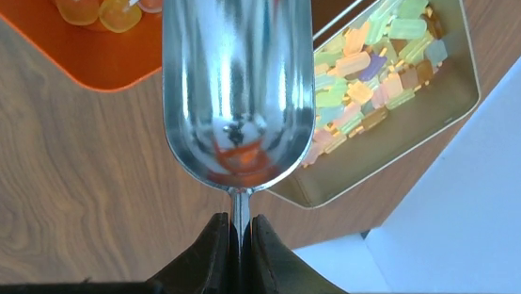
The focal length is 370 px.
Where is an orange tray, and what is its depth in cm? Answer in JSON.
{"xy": [103, 61], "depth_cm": 19.8}
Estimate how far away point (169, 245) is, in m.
0.473
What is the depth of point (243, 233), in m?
0.119
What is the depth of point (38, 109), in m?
0.252
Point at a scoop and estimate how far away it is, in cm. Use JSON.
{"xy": [238, 71], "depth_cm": 11.0}
